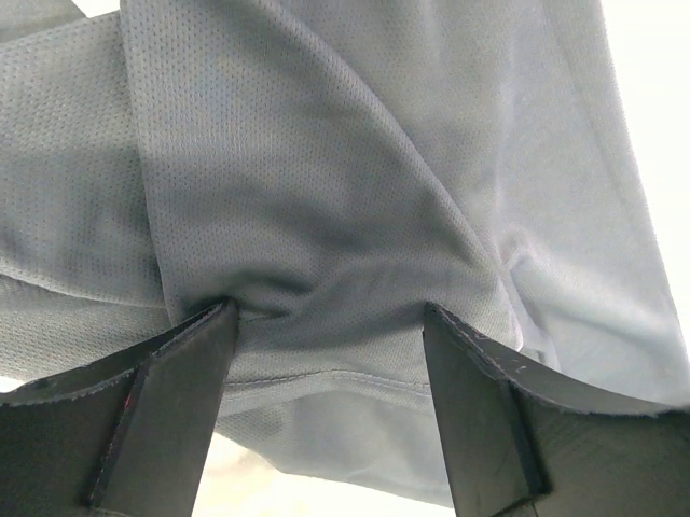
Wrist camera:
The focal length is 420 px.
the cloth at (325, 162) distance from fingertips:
5.3 centimetres.
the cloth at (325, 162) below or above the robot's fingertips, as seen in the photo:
Above.
